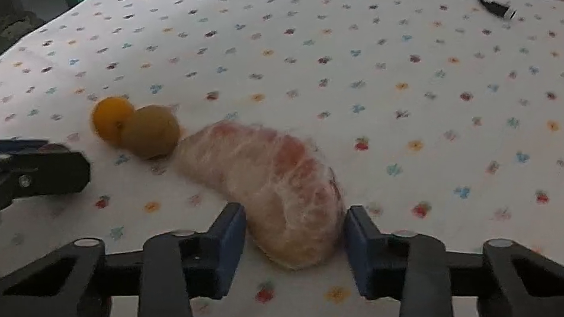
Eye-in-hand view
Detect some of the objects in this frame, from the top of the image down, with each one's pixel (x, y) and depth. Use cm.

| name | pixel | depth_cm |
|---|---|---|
| orange fruit piece | [110, 116] | 20.7 |
| brown round fruit | [152, 132] | 19.9 |

